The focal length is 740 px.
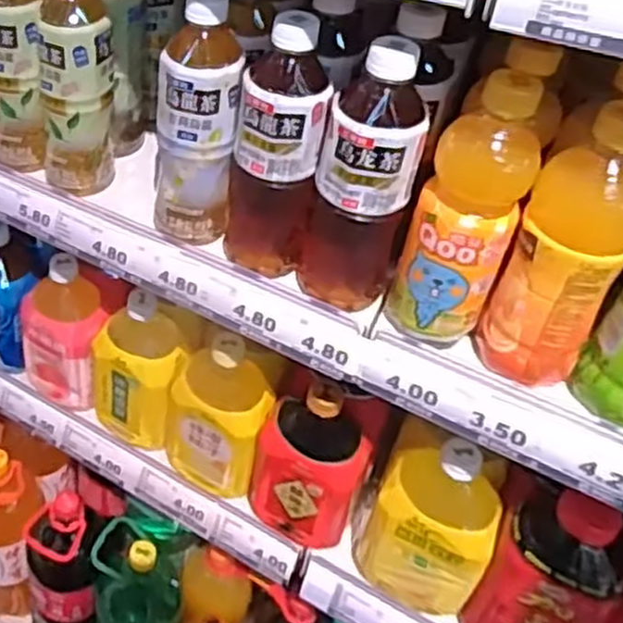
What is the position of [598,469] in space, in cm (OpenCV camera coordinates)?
(17.5, 9.3, 56.8)

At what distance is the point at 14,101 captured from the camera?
1.919 ft

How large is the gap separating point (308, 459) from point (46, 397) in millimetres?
326

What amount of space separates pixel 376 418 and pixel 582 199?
14.10 inches

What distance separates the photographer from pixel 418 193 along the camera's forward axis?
528mm

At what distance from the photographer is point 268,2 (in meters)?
0.552

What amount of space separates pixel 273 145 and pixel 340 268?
0.358ft

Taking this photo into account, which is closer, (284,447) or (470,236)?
(470,236)

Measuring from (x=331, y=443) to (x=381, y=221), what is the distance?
0.838 feet

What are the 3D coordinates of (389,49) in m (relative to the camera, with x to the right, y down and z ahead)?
(0.047, -0.163, 0.457)

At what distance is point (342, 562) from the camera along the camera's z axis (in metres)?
0.809

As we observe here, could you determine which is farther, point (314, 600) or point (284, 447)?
point (314, 600)

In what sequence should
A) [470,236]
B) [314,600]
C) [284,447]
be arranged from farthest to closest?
[314,600] → [284,447] → [470,236]

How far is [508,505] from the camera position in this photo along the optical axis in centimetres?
74.4

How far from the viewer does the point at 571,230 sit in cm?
48.1

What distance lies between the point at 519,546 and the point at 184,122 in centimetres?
42.9

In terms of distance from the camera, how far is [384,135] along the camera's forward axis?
480mm

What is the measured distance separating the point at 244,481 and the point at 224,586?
23.0 centimetres

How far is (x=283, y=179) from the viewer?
532 millimetres

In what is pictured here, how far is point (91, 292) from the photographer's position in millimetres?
763

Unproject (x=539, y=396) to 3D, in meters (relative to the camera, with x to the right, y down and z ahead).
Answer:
(0.148, 0.051, 0.583)

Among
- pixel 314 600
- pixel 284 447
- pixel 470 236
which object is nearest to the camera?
pixel 470 236
